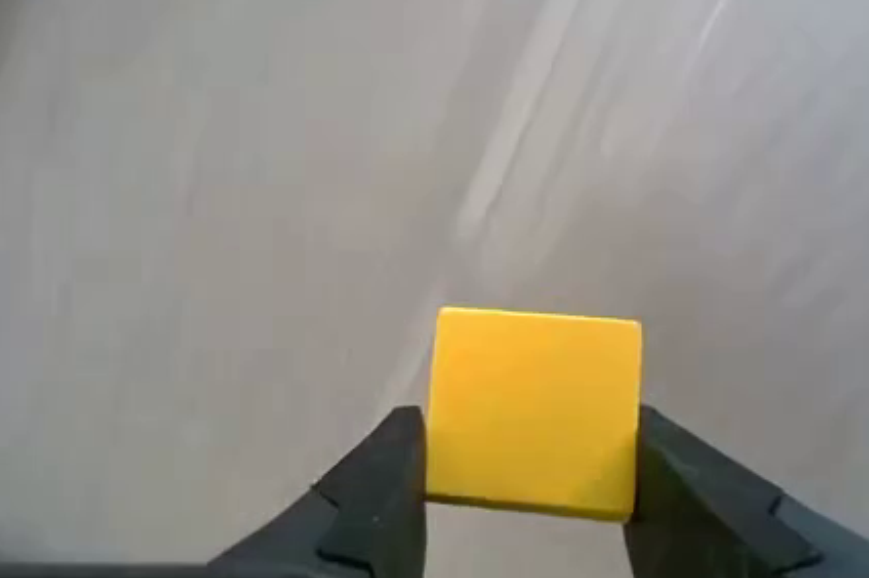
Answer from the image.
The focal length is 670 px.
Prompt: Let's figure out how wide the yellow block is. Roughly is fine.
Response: approx. 3 cm

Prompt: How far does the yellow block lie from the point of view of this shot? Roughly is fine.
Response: approx. 9 cm

